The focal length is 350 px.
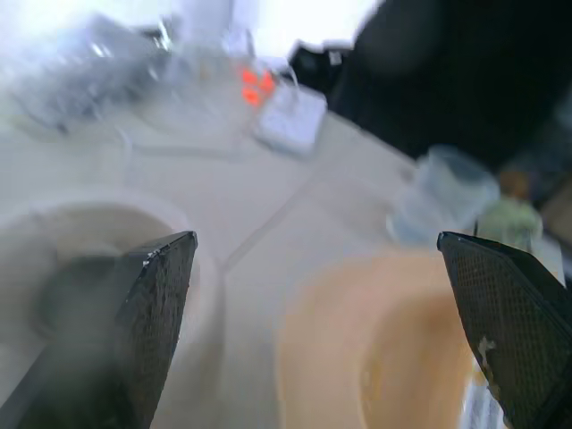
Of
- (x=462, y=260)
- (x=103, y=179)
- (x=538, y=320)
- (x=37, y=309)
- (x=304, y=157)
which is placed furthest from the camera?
(x=304, y=157)

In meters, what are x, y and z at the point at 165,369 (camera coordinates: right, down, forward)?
(-0.026, 0.034, 0.078)

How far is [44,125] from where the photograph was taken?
407mm

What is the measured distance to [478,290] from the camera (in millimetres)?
81

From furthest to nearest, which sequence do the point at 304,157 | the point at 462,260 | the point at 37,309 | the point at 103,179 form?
the point at 304,157, the point at 103,179, the point at 37,309, the point at 462,260

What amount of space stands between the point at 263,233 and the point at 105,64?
1.006 ft

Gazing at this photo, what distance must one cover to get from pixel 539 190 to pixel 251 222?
0.660 m

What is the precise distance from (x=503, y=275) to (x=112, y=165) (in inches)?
16.28

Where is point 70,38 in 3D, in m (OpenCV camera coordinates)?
(-0.289, -0.240, 0.469)

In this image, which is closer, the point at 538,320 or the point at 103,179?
the point at 538,320

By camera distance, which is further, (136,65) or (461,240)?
(136,65)

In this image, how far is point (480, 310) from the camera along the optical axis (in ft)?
0.263

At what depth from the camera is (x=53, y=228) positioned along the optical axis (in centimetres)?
15.8

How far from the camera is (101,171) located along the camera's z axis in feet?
1.278

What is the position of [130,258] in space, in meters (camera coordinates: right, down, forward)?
(-0.031, 0.008, 0.071)

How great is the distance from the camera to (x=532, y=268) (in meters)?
0.069

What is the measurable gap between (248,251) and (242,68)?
0.420 metres

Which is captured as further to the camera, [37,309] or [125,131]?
[125,131]

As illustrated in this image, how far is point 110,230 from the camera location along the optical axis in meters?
0.174

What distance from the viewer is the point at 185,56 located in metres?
0.466

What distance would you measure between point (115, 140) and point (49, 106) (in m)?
0.082

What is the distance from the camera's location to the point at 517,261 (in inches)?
2.81

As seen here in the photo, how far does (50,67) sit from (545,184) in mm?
884
